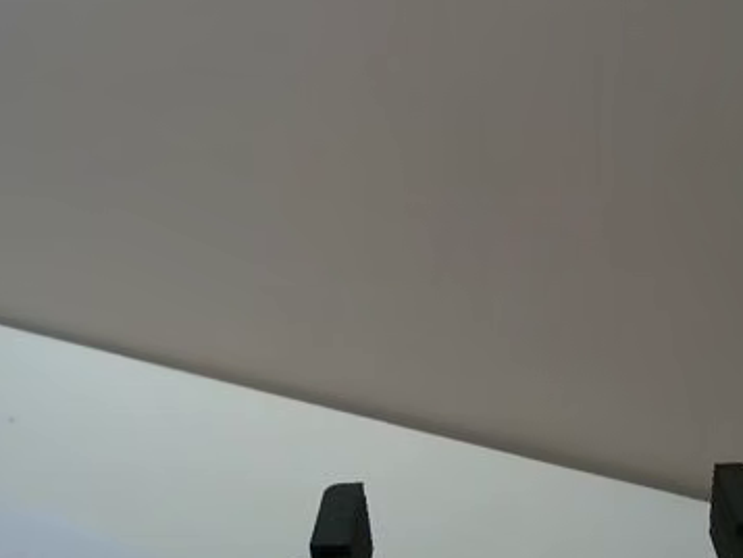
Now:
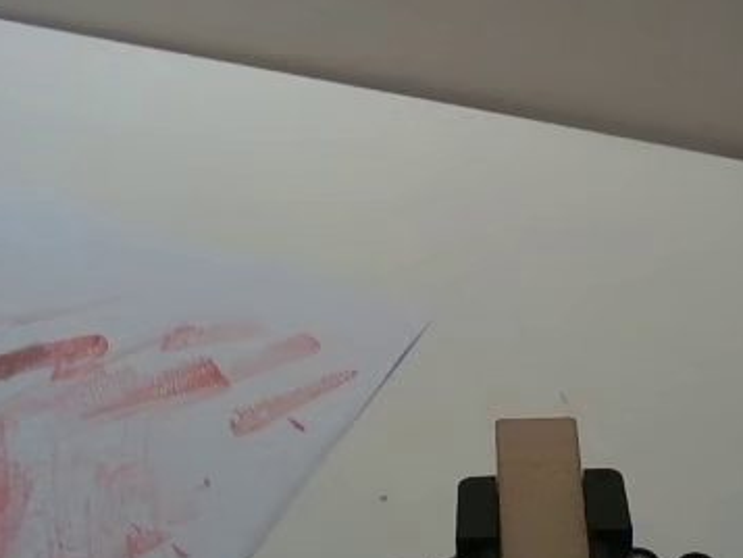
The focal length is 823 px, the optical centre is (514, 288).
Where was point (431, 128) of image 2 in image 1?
[411, 456]
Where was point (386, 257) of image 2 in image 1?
out of view
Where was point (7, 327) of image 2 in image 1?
out of view
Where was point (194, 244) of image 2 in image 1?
out of view
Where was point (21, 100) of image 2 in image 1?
[53, 422]
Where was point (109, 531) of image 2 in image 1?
out of view
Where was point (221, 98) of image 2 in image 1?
[231, 424]
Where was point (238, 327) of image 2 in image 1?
out of view
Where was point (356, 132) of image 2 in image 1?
[349, 460]
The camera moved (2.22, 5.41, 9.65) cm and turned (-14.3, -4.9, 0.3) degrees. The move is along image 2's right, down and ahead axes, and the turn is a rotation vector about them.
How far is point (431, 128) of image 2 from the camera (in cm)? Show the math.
Match in image 1: (411, 456)
Lens distortion: small
With the camera's turn undone = (411, 456) rotated by (14.3, 4.9, -0.3) degrees = (484, 248)
Shift in y = 248 − 128 = 120 px
Pixels from centre = 248 − 288 = -40 px
Depth = (focal length × move down − pixels from centre × move ahead) / shift = (823 × 5.41 − (-40) × 9.65) / 120 = (4452.43 − (-386)) / 120 = 4838.43 / 120 = 40.3 cm
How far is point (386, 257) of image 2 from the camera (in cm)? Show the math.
Match in image 1: out of view, so can't triangulate
Estimated depth ≈ 32.3 cm
